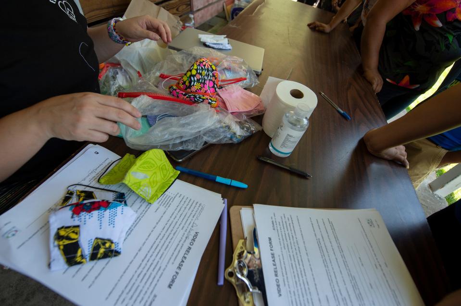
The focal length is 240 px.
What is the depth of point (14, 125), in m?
0.340
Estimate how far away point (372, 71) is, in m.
0.791
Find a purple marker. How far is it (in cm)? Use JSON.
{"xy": [222, 245], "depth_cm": 35.4}
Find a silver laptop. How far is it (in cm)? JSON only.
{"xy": [236, 50], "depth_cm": 74.4}
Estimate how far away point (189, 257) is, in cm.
33.7
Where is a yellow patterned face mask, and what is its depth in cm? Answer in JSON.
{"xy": [143, 174], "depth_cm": 37.8}
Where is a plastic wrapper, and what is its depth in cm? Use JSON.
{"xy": [184, 126], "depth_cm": 45.5}
